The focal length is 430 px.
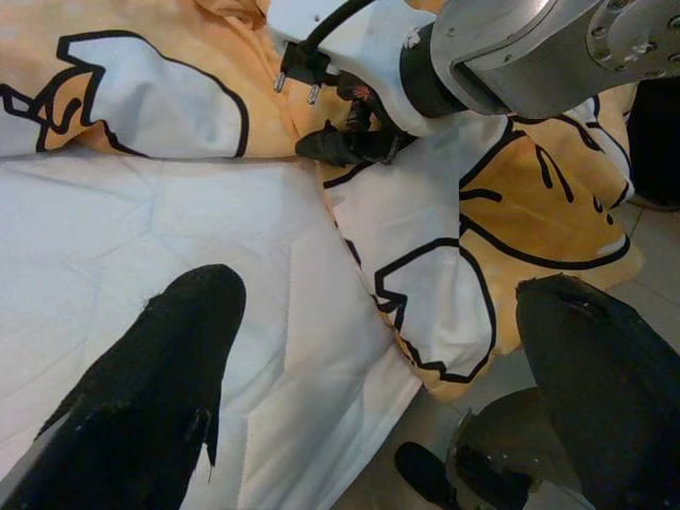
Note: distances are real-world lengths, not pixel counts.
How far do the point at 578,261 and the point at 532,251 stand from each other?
3.7cm

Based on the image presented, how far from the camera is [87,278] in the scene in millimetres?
262

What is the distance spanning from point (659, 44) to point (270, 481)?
265 mm

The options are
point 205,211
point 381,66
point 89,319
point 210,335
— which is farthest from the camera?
point 205,211

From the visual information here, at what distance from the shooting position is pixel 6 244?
10.60 inches

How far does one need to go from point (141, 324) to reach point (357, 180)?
0.783 feet

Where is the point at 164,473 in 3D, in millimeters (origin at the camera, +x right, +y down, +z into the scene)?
(-28, 33, 67)

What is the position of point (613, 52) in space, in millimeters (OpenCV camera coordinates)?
(95, -73, 153)

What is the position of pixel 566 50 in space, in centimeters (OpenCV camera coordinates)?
(8.1, -7.5, 15.7)

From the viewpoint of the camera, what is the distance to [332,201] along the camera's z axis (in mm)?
304

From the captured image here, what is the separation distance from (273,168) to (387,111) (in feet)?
0.37

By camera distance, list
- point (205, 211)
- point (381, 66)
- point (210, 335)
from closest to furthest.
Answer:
point (210, 335) → point (381, 66) → point (205, 211)

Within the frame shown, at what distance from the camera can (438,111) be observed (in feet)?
0.74

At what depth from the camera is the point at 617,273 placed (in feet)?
1.10

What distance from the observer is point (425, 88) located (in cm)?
21.3

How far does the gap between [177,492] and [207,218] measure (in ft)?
0.78

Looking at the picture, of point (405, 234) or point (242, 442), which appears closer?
point (242, 442)

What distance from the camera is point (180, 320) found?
0.07 meters

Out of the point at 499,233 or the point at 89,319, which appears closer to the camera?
the point at 89,319

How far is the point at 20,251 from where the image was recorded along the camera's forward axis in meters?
0.27

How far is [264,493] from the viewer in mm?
240

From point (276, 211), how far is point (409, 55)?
0.14 m
